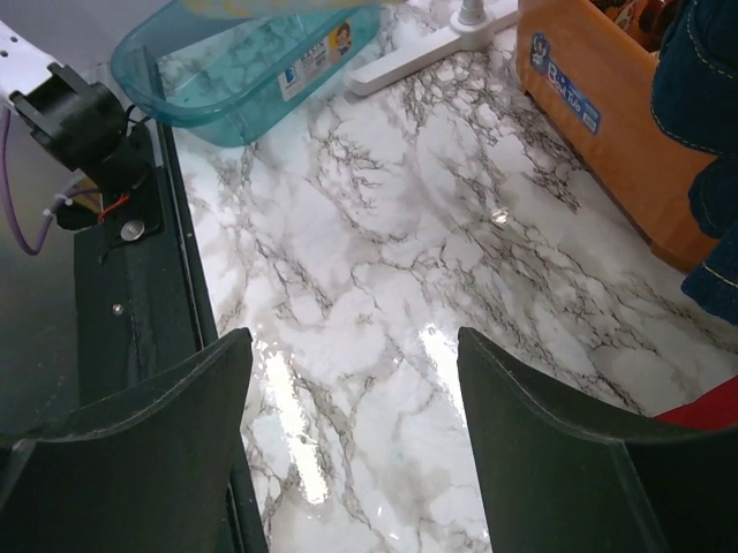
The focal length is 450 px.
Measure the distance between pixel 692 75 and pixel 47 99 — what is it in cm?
53.0

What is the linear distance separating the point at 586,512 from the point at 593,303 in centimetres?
38.1

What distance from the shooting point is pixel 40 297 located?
0.513 metres

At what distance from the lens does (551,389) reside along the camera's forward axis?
0.090 m

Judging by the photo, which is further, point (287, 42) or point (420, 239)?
point (287, 42)

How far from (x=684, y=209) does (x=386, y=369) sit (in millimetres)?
270

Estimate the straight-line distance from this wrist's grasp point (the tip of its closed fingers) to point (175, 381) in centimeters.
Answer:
6.3

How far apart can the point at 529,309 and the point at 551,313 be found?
19 mm

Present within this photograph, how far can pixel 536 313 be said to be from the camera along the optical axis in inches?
16.03

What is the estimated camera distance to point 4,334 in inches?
19.59

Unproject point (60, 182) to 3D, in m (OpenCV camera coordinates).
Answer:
(-0.421, -0.130, 0.604)

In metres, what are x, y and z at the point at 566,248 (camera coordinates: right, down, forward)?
(0.187, -0.030, 0.433)

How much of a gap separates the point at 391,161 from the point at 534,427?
474mm

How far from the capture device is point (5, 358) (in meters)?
0.481

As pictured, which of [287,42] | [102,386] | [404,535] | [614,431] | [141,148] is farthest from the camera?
[287,42]

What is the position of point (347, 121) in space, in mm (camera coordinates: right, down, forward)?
(-31, -197, 566)

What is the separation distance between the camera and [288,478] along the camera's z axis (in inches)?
14.80

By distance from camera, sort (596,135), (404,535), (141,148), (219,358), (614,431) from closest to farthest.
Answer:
(614,431)
(219,358)
(404,535)
(596,135)
(141,148)

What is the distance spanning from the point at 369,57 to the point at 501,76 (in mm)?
183

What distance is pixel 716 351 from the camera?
0.367m

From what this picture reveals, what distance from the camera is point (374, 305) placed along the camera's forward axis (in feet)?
1.440

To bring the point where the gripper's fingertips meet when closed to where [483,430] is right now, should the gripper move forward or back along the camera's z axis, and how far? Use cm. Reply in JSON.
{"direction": "back", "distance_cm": 3.7}

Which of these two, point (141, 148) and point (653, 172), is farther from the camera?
point (141, 148)

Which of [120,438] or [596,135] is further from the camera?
[596,135]

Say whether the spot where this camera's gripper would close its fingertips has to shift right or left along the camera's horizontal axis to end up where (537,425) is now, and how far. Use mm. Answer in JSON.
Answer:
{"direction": "right", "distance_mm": 33}

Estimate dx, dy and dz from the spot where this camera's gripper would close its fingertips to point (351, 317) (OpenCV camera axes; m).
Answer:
(-0.014, 0.017, 0.288)

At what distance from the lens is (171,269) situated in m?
0.502
